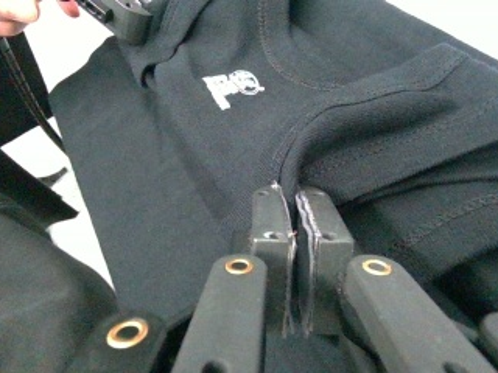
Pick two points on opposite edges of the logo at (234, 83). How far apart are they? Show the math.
True span ≈ 2.3 cm
Endpoints: (212, 95), (252, 75)
Apparent span = √((252 − 212)² + (95 − 75)²) = 45 px
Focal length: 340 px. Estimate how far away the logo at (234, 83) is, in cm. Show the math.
Depth = focal length × true span ÷ apparent span = 340 × 2.3 ÷ 45 = 17.4 cm
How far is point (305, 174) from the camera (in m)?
0.115
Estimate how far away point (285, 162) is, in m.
0.114
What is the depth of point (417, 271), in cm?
9.4
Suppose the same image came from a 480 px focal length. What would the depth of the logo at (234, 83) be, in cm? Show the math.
Depth = focal length × true span ÷ apparent span = 480 × 2.3 ÷ 45 = 24.5 cm
